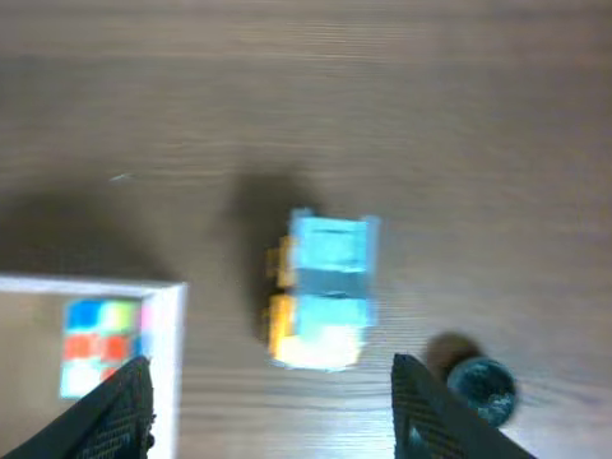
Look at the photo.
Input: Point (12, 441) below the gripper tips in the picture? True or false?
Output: True
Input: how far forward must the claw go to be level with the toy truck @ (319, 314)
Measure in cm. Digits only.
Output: 13.0
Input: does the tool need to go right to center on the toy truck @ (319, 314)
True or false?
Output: True
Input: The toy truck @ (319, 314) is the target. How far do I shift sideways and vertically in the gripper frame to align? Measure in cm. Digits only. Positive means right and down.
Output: (3.4, 7.7)
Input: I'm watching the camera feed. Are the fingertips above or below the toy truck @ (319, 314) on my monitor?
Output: Below
